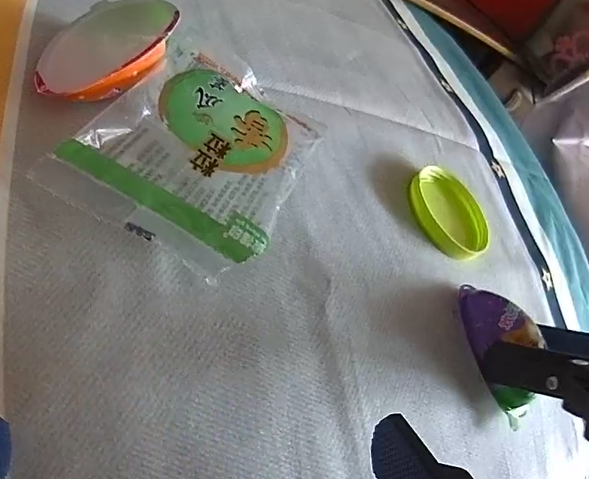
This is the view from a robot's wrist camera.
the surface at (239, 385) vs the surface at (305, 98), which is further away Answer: surface at (305, 98)
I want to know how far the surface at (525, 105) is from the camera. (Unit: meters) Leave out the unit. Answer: 0.64
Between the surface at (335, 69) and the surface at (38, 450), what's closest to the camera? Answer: surface at (38, 450)
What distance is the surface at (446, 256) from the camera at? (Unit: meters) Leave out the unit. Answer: 0.24
